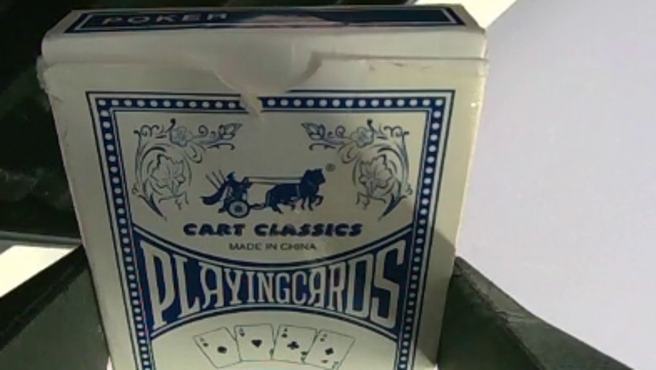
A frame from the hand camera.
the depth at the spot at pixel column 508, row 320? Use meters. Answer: 0.102 meters
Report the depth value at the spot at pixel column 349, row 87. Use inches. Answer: 4.1 inches
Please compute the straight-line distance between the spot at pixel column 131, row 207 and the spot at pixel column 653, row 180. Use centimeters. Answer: 63.9 centimeters
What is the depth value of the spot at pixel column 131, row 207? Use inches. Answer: 4.5 inches
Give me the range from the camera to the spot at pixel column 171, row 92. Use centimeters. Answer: 10.3 centimeters
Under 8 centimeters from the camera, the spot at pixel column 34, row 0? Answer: no
